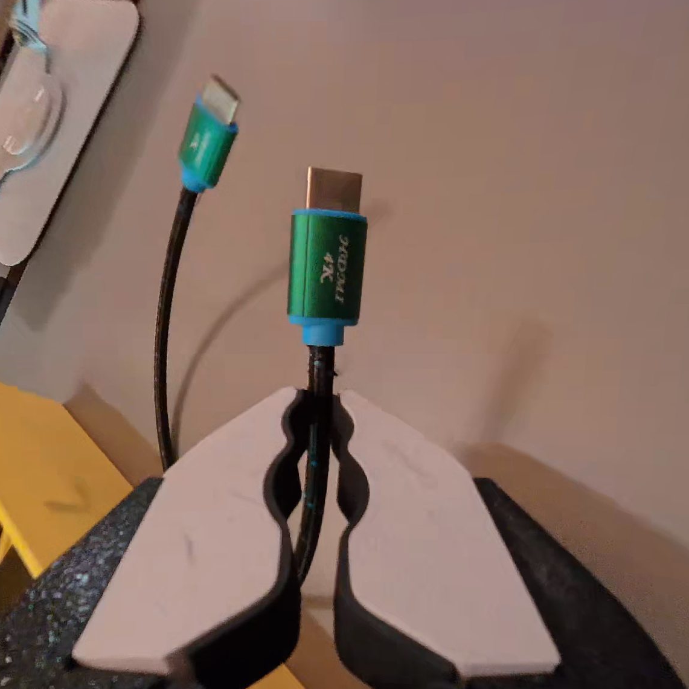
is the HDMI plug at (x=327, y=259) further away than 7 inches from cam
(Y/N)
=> N
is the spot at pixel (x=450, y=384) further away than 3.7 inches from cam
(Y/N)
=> Y
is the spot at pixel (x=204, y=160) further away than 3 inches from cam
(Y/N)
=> Y
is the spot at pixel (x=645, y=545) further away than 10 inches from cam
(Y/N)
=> N
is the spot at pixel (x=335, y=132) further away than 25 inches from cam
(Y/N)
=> N
